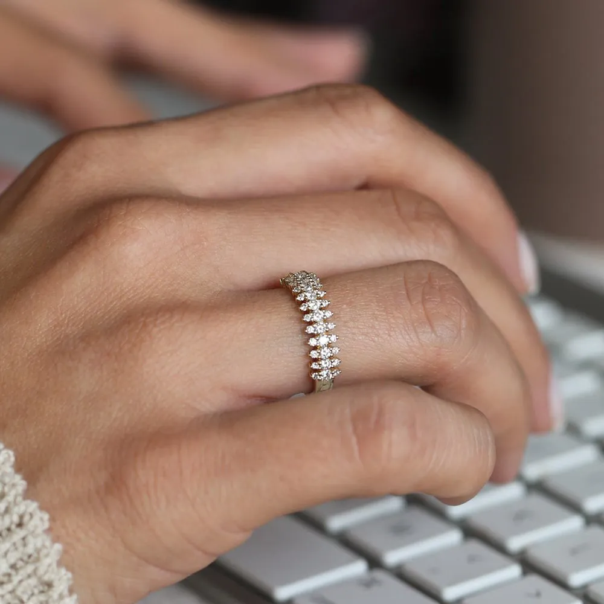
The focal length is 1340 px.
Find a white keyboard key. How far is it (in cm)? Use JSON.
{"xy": [403, 536], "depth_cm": 21.2}
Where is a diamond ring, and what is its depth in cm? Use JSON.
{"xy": [316, 327], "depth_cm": 20.3}
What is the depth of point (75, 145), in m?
0.23
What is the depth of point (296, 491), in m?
0.19
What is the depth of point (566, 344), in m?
0.27
